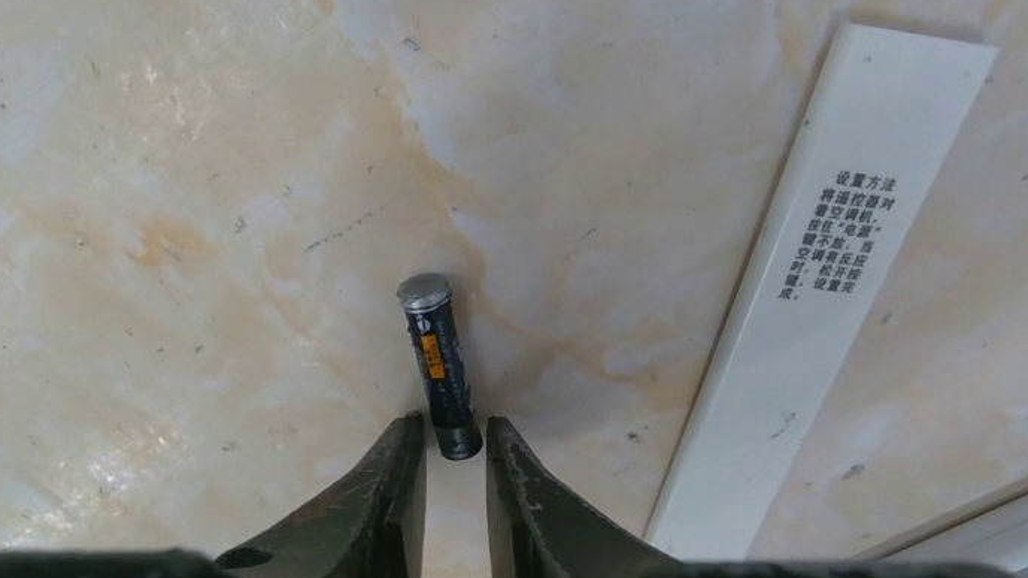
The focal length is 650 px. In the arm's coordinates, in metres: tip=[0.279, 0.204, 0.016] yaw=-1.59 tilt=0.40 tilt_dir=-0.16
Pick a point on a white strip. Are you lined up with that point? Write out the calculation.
White strip: pixel (901, 79)
Going straight down, the gripper lands at: (451, 430)
Error right in the image ≈ 0.080 m
Error up in the image ≈ 0.078 m
Image right, in the arm's axes = (cos(yaw), sin(yaw)) = (cos(-1.59), sin(-1.59)) = (-0.019, -1.000)
Image up, in the arm's axes = (-sin(yaw), cos(yaw)) = (1.000, -0.019)
Move = error right × image right + error up × image up = 0.080 × (-0.019, -1.000) + 0.078 × (1.000, -0.019) = (0.076, -0.081) m
Goal = tip + move = (0.279, 0.204) + (0.076, -0.081) = (0.355, 0.123) m
Length of the move = √(0.076² + (-0.081)²) = 0.111 m
Lined up (within 0.02 m)? 0.111 ≥ 0.02, so no
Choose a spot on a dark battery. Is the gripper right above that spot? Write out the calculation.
Dark battery: pixel (427, 289)
Going straight down, the gripper lands at: (451, 430)
Error right in the image ≈ -0.006 m
Error up in the image ≈ 0.037 m
Image right, in the arm's axes = (cos(yaw), sin(yaw)) = (cos(-1.59), sin(-1.59)) = (-0.019, -1.000)
Image up, in the arm's axes = (-sin(yaw), cos(yaw)) = (1.000, -0.019)
Move = error right × image right + error up × image up = -0.006 × (-0.019, -1.000) + 0.037 × (1.000, -0.019) = (0.037, 0.005) m
Goal = tip + move = (0.279, 0.204) + (0.037, 0.005) = (0.316, 0.209) m
Length of the move = √(0.037² + 0.005²) = 0.037 m
Lined up (within 0.02 m)? 0.037 ≥ 0.02, so no
